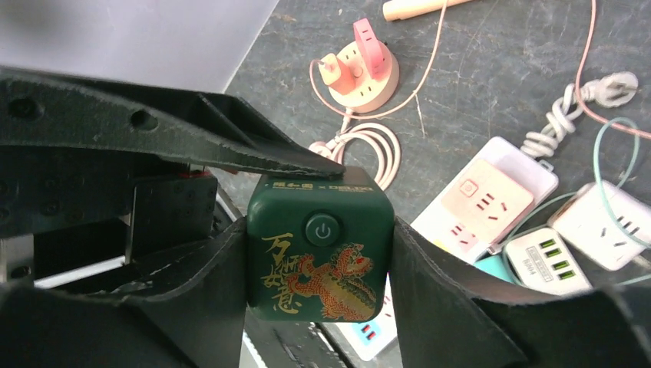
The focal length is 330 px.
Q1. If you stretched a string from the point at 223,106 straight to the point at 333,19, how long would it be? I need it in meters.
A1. 0.440 meters

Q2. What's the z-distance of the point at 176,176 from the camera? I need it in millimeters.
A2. 178 millimeters

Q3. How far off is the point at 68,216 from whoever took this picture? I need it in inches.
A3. 5.3 inches

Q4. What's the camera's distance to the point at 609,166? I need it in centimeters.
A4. 32.5 centimeters

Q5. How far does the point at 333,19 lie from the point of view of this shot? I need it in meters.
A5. 0.540 meters

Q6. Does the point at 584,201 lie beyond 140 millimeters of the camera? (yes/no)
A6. yes

